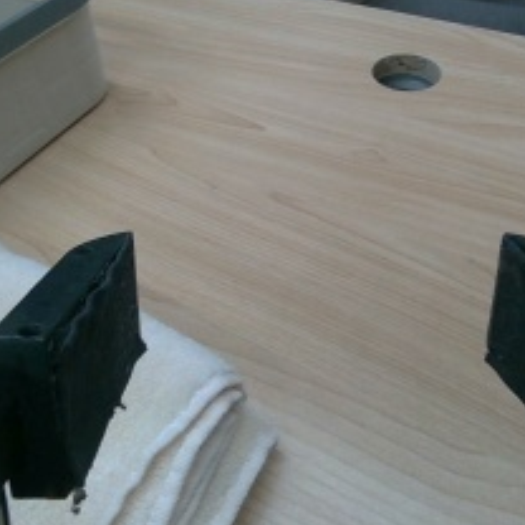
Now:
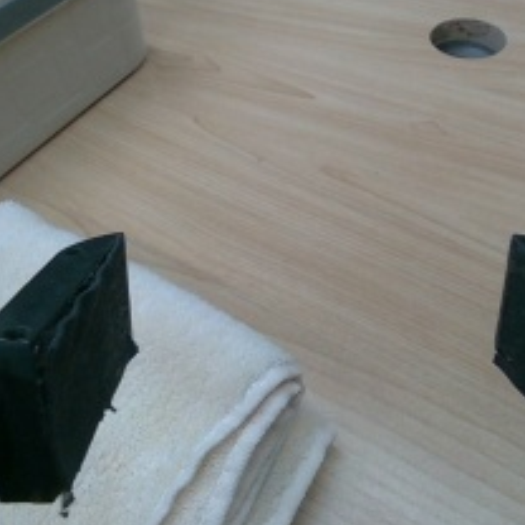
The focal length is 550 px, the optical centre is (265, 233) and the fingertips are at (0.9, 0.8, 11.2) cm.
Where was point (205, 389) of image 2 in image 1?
[154, 398]
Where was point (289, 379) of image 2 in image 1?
[229, 387]
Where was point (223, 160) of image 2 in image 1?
[178, 189]
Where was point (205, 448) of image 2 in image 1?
[154, 451]
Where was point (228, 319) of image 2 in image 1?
[176, 334]
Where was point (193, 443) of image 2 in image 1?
[143, 447]
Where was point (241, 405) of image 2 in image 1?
[186, 411]
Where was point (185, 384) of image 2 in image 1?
[136, 394]
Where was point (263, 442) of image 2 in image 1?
[207, 445]
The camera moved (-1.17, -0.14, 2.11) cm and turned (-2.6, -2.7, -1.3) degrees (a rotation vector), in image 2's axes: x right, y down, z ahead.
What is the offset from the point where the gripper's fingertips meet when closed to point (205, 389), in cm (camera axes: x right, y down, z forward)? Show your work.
Match in image 1: (154, 398)
Lens distortion: small
With the camera's turn undone = (154, 398) rotated by (2.6, 2.7, 1.3) degrees = (179, 368)
Shift in x = 179 - 205 = -26 px
Pixels from centre = 179 - 265 = -86 px
Depth = (focal length * move right - pixels from centre * move ahead) / shift = (550 * (-1.17) - (-86) * 2.11) / (-26) = (-643.5 - (-181.46)) / (-26) = -462.04 / (-26) = 17.8 cm
Right of the camera = (x - centre x) * depth / focal length = (205 - 265) * 17.8 / 550 = -1.9 cm
Down from the camera = (y - centre y) * depth / focal length = (389 - 233) * 17.8 / 550 = 5.0 cm
From the fingertips = (right, down, depth) - fingertips = (-1.9, 5.0, 17.8) - (0.9, 0.8, 11.2) = (-2.8, 4.2, 6.6) cm
Would closing now pinch that exact spot? no
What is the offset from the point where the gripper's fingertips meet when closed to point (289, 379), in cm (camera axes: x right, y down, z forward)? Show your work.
Match in image 1: (229, 387)
Lens distortion: small
With the camera's turn undone = (229, 387) rotated by (2.6, 2.7, 1.3) degrees = (252, 360)
Shift in x = 252 - 289 = -37 px
Pixels from centre = 252 - 265 = -13 px
Depth = (focal length * move right - pixels from centre * move ahead) / shift = (550 * (-1.17) - (-13) * 2.11) / (-37) = (-643.5 - (-27.43)) / (-37) = -616.07 / (-37) = 16.7 cm
Right of the camera = (x - centre x) * depth / focal length = (289 - 265) * 16.7 / 550 = 0.7 cm
Down from the camera = (y - centre y) * depth / focal length = (379 - 233) * 16.7 / 550 = 4.4 cm
From the fingertips = (right, down, depth) - fingertips = (0.7, 4.4, 16.7) - (0.9, 0.8, 11.2) = (-0.2, 3.6, 5.5) cm
Would closing now pinch that exact spot? no
